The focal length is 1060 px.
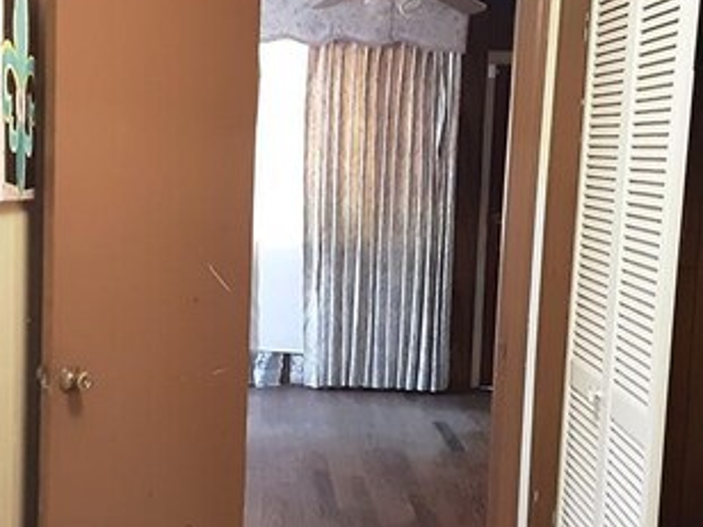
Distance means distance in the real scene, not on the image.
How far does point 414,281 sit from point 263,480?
187 cm

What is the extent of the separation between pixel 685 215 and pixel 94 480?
1.56 m

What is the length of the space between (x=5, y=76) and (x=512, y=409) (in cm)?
157

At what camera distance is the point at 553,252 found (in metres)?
2.75

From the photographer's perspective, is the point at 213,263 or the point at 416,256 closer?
the point at 213,263

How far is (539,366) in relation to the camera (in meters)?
2.80

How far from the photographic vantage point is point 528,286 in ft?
9.24

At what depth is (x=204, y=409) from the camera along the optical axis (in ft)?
8.57

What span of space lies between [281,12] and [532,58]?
10.5 feet

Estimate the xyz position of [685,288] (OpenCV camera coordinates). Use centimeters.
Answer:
(82, 6, 273)

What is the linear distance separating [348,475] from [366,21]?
2490mm

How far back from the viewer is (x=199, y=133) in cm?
248

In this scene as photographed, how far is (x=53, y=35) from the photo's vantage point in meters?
2.13

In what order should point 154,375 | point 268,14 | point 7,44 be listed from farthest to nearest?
point 268,14 > point 154,375 > point 7,44

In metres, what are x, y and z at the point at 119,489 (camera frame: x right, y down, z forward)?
(-0.53, 0.52, 2.41)

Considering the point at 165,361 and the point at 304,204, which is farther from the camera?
the point at 304,204

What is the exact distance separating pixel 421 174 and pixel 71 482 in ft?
12.5

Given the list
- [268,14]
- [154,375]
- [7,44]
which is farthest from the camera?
[268,14]

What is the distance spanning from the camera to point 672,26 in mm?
2172

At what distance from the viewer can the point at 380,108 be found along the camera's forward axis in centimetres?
579

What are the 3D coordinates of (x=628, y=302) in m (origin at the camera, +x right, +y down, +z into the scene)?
(0.58, 0.08, 2.32)

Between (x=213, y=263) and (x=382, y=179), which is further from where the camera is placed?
(x=382, y=179)

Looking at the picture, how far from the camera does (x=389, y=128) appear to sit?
5.80 metres
